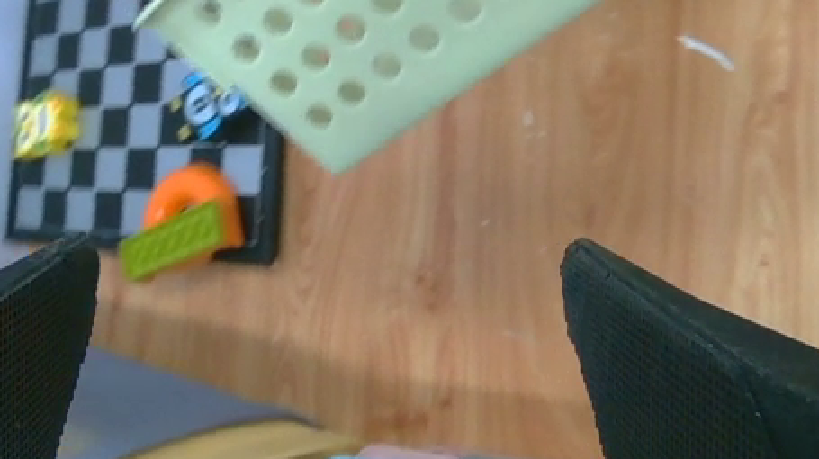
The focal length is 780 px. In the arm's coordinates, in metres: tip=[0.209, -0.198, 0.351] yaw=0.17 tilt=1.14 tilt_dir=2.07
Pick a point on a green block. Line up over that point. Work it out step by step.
Green block: pixel (186, 238)
Going straight down, the gripper lands at: (693, 275)
Gap right in the picture ≈ -0.326 m
Gap up in the picture ≈ 0.021 m
Picture right, in the arm's axes = (cos(yaw), sin(yaw)) = (cos(0.17), sin(0.17)) = (0.986, 0.169)
Picture up, in the arm's axes = (-sin(yaw), cos(yaw)) = (-0.169, 0.986)
Move = gap right × picture right + gap up × picture up = -0.326 × (0.986, 0.169) + 0.021 × (-0.169, 0.986) = (-0.325, -0.034) m
New position = tip + move = (0.209, -0.198) + (-0.325, -0.034) = (-0.116, -0.232) m
Length of the move = √((-0.325)² + (-0.034)²) = 0.327 m
Lined up already (within 0.02 m)? 0.327 ≥ 0.02, so no
